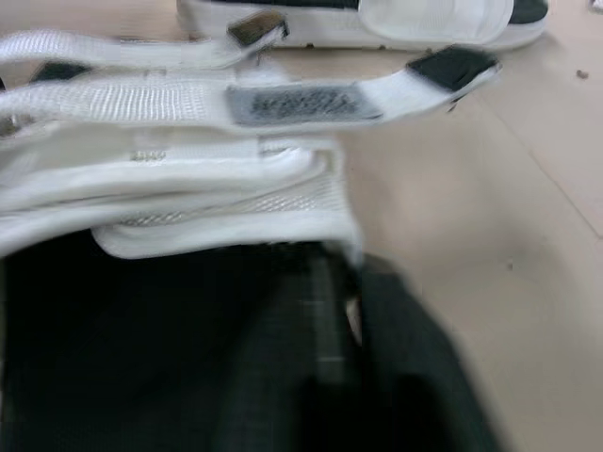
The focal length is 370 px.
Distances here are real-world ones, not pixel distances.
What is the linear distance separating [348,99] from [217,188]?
0.05 m

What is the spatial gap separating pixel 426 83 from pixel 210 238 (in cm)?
8.3

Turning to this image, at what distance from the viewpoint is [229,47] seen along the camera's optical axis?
0.15 metres

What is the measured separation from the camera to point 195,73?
13.2cm

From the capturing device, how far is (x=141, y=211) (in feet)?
0.28

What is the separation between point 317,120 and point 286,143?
11mm

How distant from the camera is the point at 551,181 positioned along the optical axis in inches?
7.23

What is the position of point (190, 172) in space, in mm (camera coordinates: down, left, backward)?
(-13, 27, -87)

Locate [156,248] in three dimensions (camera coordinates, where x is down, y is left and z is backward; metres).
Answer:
(0.005, 0.034, -0.086)

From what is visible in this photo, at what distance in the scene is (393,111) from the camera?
10.6 centimetres

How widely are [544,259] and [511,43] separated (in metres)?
0.20

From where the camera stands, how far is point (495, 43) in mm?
265

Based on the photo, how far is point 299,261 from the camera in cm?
8.0

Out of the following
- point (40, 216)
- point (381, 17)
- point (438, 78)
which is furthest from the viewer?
point (381, 17)

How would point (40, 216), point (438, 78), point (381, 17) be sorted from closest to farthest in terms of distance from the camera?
point (40, 216), point (438, 78), point (381, 17)

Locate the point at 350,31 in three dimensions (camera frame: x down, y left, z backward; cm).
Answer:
(-12.6, -3.0, -23.6)

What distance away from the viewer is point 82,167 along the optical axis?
0.09m

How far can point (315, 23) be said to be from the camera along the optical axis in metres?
0.23

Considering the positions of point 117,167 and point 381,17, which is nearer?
point 117,167

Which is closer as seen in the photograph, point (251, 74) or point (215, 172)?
point (215, 172)

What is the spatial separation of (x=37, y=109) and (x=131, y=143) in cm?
2.6

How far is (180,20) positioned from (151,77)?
0.13 meters

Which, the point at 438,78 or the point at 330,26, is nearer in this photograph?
the point at 438,78
